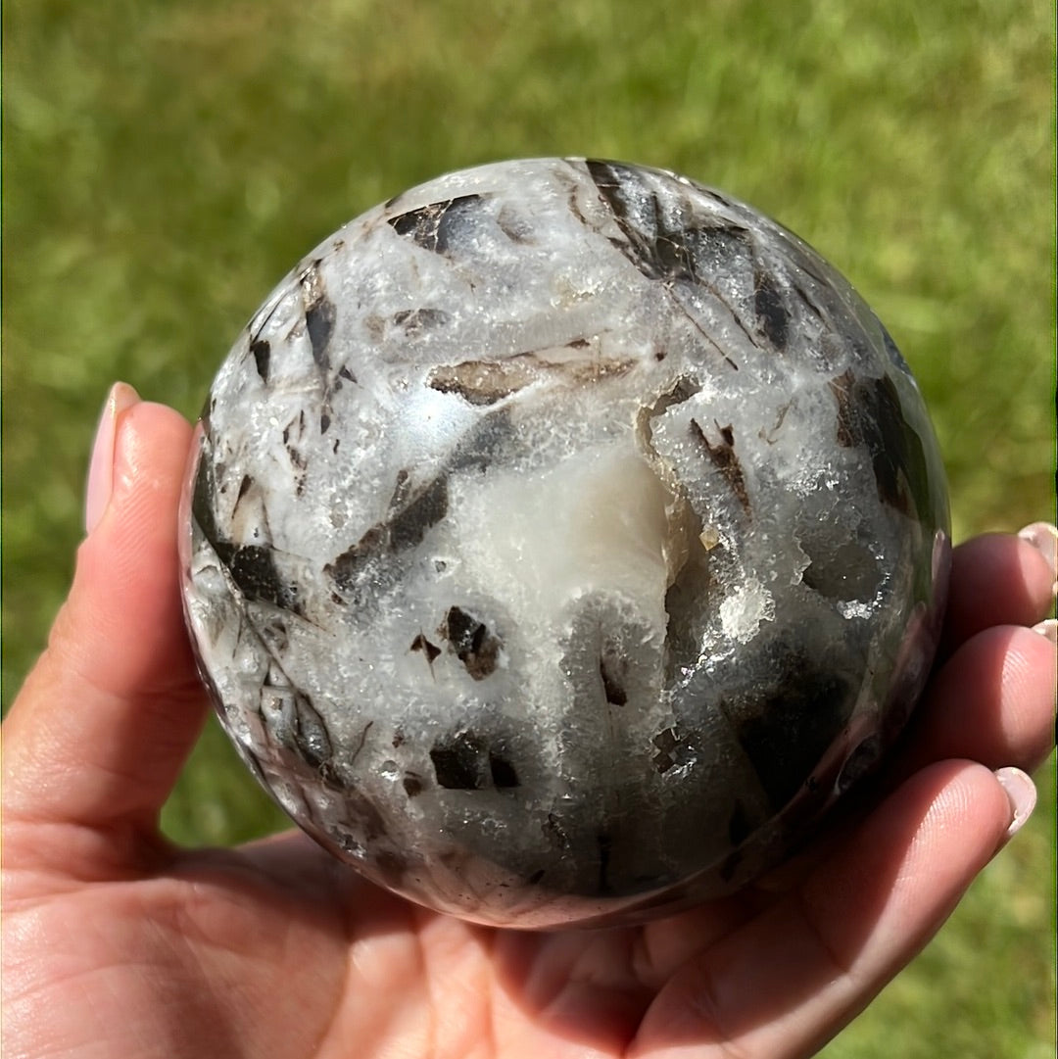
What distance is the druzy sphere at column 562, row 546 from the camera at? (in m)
0.194 m
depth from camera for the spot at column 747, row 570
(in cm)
19.6 cm
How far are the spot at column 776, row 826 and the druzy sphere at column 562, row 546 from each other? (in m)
0.043 m
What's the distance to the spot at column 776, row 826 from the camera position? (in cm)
20.8 cm
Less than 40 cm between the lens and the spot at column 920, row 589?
Yes
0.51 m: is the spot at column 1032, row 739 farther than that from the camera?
No
